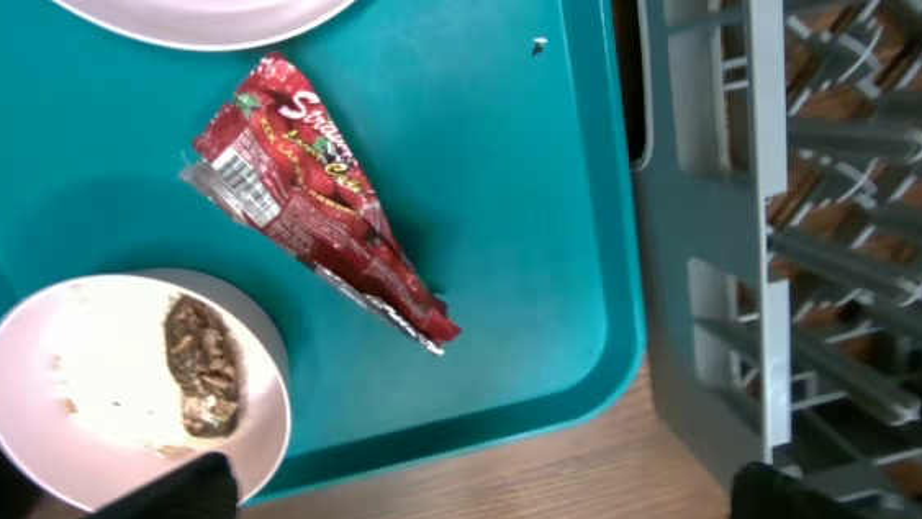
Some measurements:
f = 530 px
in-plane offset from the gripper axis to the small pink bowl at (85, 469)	18.4 centimeters to the left / 10.6 centimeters down
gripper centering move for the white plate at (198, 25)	11.0 centimeters to the left / 7.7 centimeters up
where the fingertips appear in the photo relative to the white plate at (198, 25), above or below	below
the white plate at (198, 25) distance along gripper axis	15.6 centimeters
